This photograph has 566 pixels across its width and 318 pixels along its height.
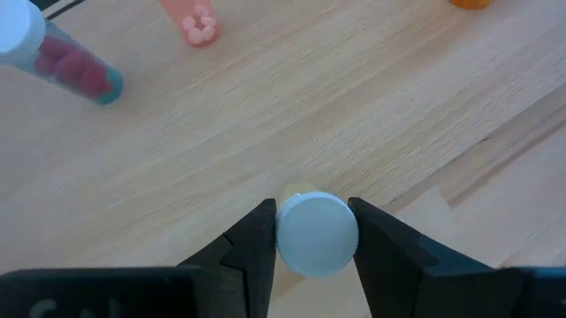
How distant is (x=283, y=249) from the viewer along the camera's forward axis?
88 millimetres

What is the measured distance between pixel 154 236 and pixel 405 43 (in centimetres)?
17.5

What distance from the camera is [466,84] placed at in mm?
161

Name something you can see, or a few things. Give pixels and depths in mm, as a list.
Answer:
- white-capped bottle (316, 233): 88 mm

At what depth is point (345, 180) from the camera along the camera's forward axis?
155 mm

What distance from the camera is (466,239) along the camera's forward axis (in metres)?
0.197

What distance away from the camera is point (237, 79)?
6.32 inches

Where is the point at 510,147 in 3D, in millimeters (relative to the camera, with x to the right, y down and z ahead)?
(162, -11, 204)

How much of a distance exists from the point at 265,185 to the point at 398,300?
96 mm

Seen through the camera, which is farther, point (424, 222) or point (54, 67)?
point (424, 222)

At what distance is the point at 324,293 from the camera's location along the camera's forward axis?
0.633ft

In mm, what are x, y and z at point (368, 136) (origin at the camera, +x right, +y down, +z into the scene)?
(45, -14, 157)

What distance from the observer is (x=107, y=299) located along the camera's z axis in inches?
1.43

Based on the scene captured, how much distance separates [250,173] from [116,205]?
0.243 ft

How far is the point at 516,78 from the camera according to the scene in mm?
161

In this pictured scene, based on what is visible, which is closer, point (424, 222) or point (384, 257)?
point (384, 257)

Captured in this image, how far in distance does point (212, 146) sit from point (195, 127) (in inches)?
0.57

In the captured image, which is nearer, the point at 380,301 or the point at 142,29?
the point at 380,301
